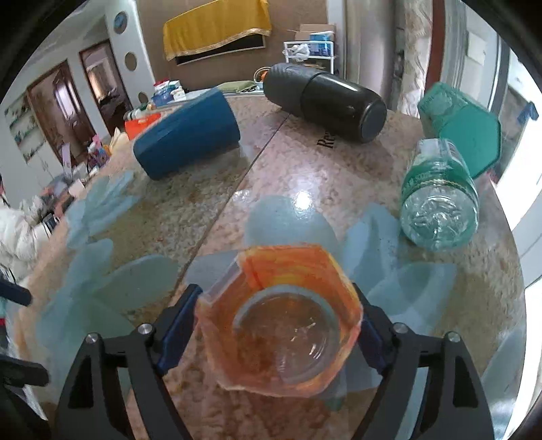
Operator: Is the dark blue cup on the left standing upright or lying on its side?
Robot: The dark blue cup is lying on its side.
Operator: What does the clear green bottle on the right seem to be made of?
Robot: Transparent plastic
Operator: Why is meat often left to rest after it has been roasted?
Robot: Resting allows the juices to redistribute, so that less liquid is lost when the meat is carved.
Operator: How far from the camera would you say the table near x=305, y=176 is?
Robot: 19.0cm
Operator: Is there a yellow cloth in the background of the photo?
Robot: Yes, a yellow cloth is visible in the background.
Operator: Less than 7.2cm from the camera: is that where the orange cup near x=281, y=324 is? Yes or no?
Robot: No
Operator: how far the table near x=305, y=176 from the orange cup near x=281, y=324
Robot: 13.3cm
